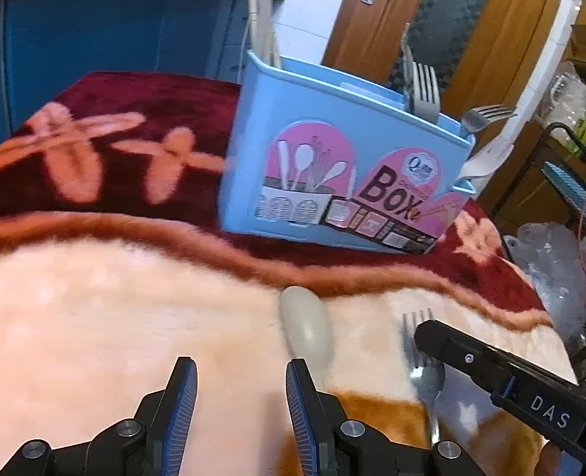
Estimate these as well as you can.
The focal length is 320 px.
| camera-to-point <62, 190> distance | 18.3 centimetres |
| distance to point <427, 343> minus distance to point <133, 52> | -49.0 centimetres |
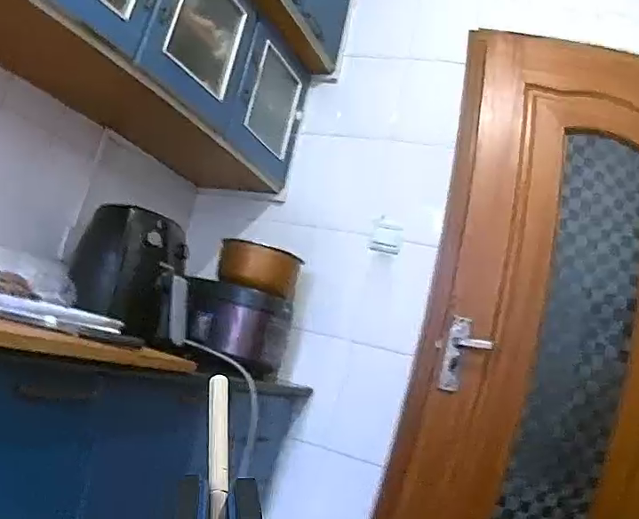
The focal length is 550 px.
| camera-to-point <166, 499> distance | 94.0 centimetres |
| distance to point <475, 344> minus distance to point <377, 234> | -25.7 centimetres |
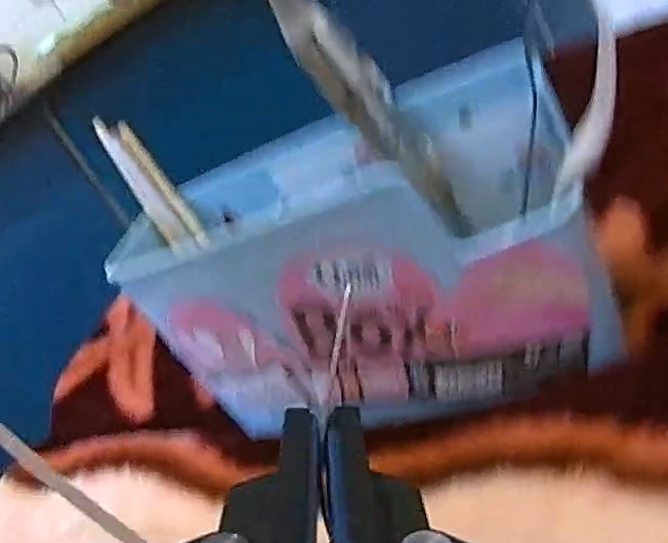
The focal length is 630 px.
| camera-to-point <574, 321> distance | 21.4 centimetres |
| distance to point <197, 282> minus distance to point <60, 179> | -50.7 centimetres |
